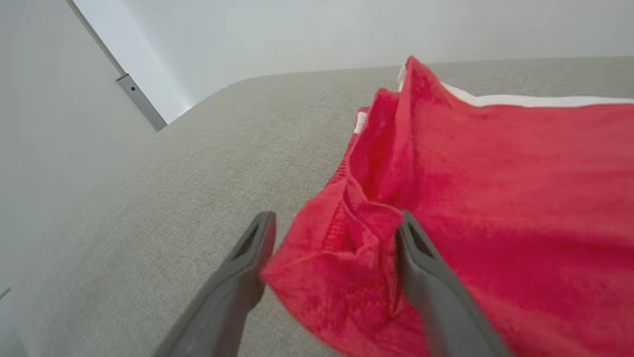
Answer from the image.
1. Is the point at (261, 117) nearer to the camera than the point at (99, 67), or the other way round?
point at (261, 117)
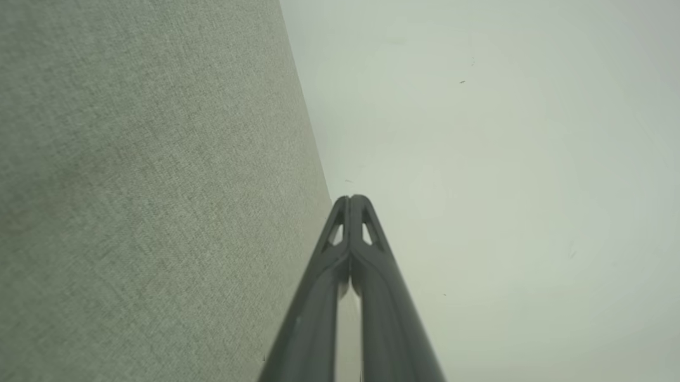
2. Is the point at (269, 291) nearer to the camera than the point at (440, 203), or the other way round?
point at (269, 291)
